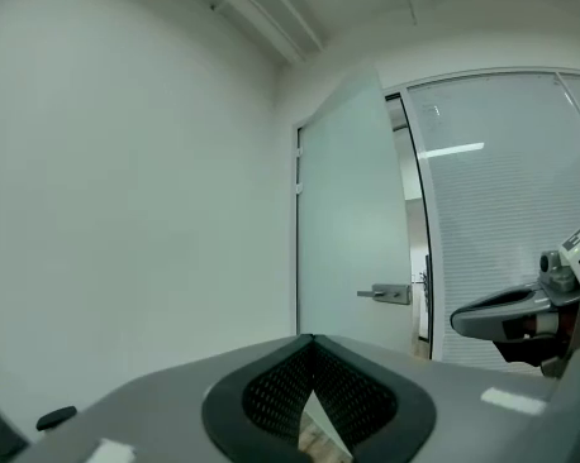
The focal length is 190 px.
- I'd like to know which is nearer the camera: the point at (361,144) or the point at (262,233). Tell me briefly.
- The point at (361,144) is nearer.
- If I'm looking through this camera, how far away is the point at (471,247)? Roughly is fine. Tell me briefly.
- It's about 69 centimetres away.
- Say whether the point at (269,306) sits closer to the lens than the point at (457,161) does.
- no
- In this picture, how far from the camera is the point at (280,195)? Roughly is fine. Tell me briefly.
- The point at (280,195) sits about 147 centimetres away.
